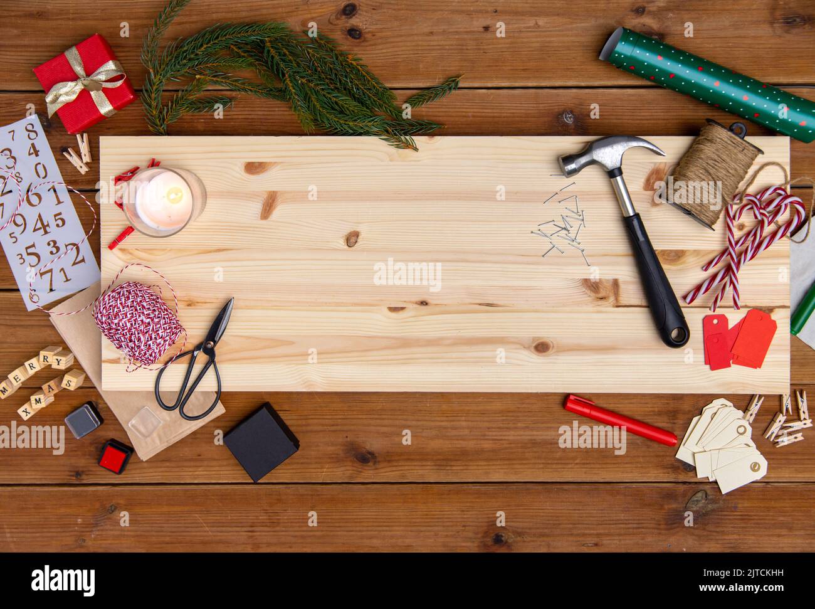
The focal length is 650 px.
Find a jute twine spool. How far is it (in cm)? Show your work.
Location: (714, 170)
Edges: (693, 214), (736, 122)
Size in pixels = √((736 − 693)² + (214 − 122)²) = 102 px
True size ≈ 11.7 cm
Distance = focal length × true size / size in pixels = 650 × 11.7 / 102 = 74.6 cm
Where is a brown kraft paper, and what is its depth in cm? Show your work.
Location: (125, 400)
Edges: (56, 307), (179, 438)
Size in pixels = √((179 − 56)² + (438 − 307)²) = 180 px
True size ≈ 22.8 cm
Distance = focal length × true size / size in pixels = 650 × 22.8 / 180 = 82.3 cm
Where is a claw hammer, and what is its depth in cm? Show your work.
Location: (635, 231)
Edges: (599, 138), (681, 345)
Size in pixels = √((681 − 599)² + (345 − 138)²) = 223 px
True size ≈ 25.8 cm
Distance = focal length × true size / size in pixels = 650 × 25.8 / 223 = 75.2 cm
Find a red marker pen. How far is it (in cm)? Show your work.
Location: (619, 420)
Edges: (565, 400), (676, 442)
Size in pixels = √((676 − 565)² + (442 − 400)²) = 119 px
True size ≈ 15.1 cm
Distance = focal length × true size / size in pixels = 650 × 15.1 / 119 = 82.5 cm
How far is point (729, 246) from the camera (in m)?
0.759
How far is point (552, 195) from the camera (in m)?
0.766
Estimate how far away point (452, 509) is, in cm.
86.2
